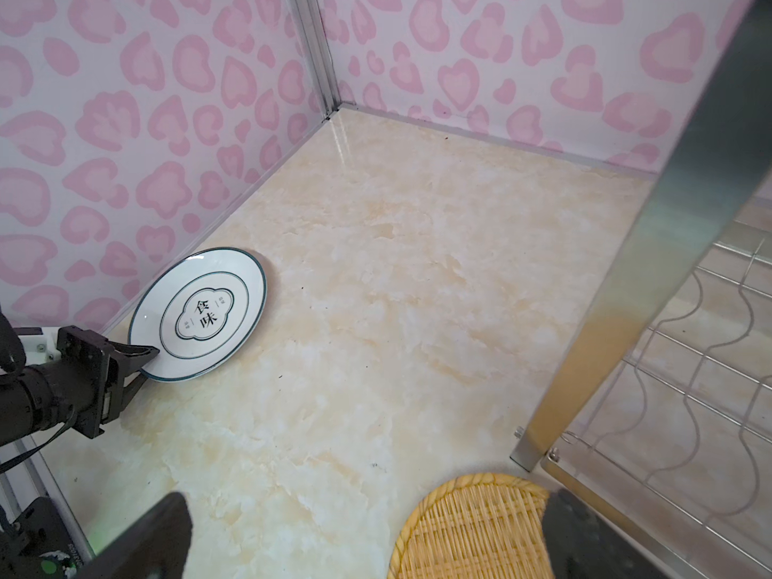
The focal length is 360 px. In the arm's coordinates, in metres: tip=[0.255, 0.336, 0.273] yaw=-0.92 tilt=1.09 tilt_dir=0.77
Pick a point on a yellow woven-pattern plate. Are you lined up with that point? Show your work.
Yellow woven-pattern plate: at (470, 557)
Spot straight below the gripper: (431, 558)
Offset right in the picture ≈ 0.031 m
Offset up in the picture ≈ 0.001 m
Picture right, in the arm's axes = (cos(yaw), sin(yaw)) = (cos(-0.92), sin(-0.92)) = (0.606, -0.796)
Picture up, in the arm's axes = (-sin(yaw), cos(yaw)) = (0.796, 0.606)
Move = offset right × picture right + offset up × picture up = 0.031 × (0.606, -0.796) + 0.001 × (0.796, 0.606) = (0.020, -0.024) m
Target = tip + move = (0.255, 0.336) + (0.020, -0.024) = (0.275, 0.312) m
Length of the move = √(0.020² + (-0.024)²) = 0.031 m
Lined up (within 0.02 m)? 0.031 ≥ 0.02, so no
